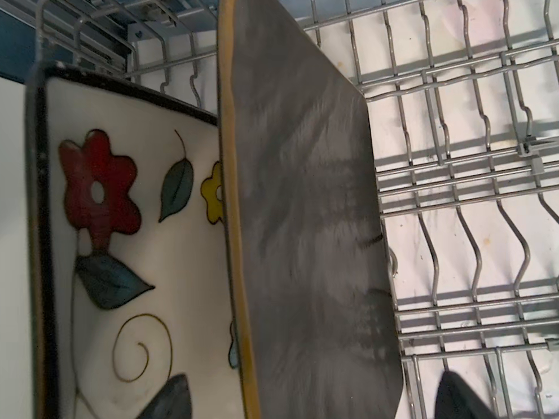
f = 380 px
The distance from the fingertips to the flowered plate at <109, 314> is 8.1 cm.
